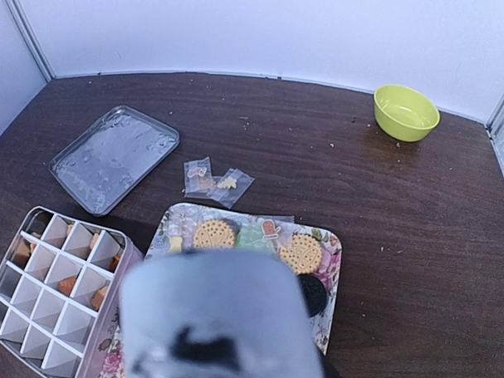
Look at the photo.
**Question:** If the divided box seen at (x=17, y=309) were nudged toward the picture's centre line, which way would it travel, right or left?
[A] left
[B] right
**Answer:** B

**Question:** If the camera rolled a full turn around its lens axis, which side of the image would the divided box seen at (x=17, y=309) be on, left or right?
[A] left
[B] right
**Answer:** A

